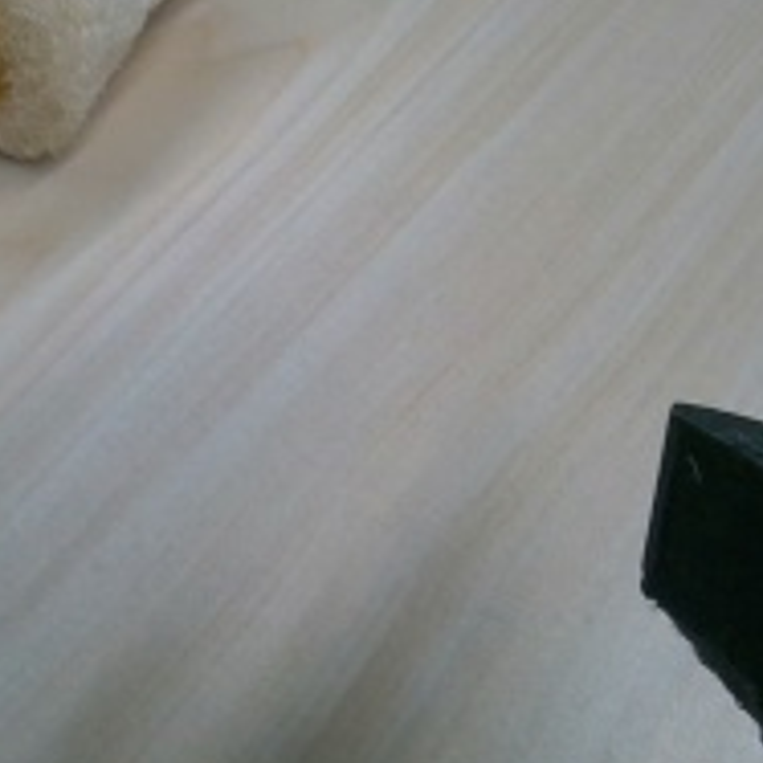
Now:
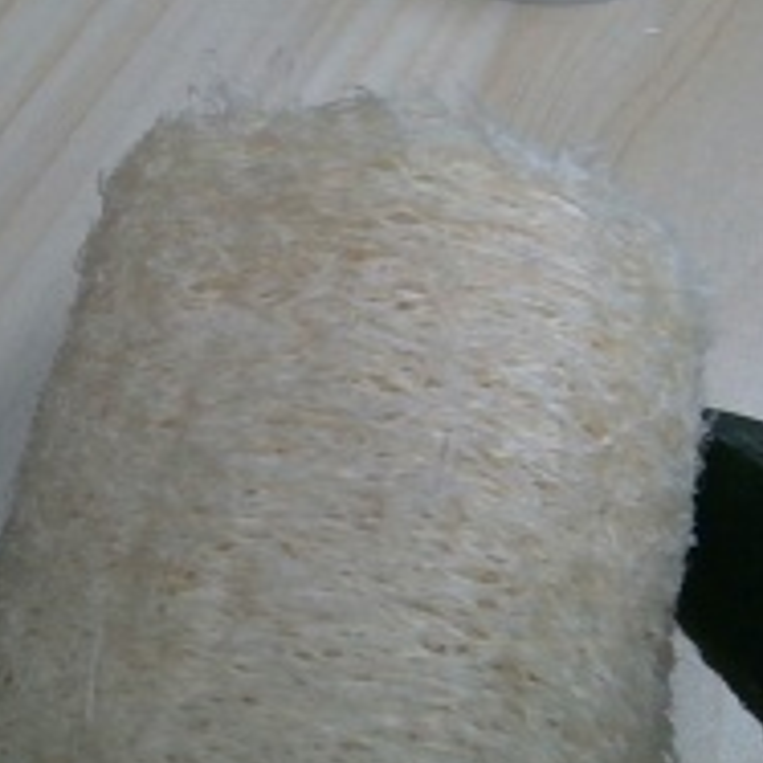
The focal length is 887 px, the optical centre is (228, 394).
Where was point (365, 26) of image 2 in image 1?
out of view
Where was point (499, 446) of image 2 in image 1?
out of view
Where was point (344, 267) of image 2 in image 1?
out of view
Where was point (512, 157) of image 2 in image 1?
out of view
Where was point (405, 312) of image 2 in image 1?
out of view
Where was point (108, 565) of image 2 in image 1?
out of view
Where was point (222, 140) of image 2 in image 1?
out of view
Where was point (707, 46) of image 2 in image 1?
out of view
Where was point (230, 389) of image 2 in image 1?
out of view
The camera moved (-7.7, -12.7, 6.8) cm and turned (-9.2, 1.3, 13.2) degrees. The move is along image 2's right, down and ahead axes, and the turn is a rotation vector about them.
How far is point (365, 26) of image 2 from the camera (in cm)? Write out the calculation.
In image 1: out of view, so can't triangulate
Estimated depth ≈ 15.1 cm
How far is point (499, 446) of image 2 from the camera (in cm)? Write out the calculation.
In image 1: out of view, so can't triangulate
Estimated depth ≈ 6.5 cm
